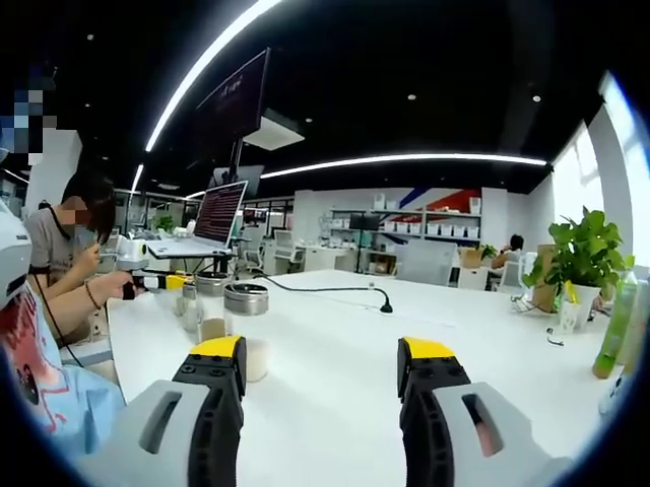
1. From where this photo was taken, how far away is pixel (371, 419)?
0.17 m
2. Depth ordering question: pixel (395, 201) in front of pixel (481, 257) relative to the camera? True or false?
false
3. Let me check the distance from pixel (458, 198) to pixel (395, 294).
4.82 m
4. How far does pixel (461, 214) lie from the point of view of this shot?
4.14 m
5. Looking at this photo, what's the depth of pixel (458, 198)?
4.33 m
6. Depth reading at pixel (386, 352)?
0.33 m
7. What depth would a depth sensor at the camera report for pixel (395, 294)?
0.77 m
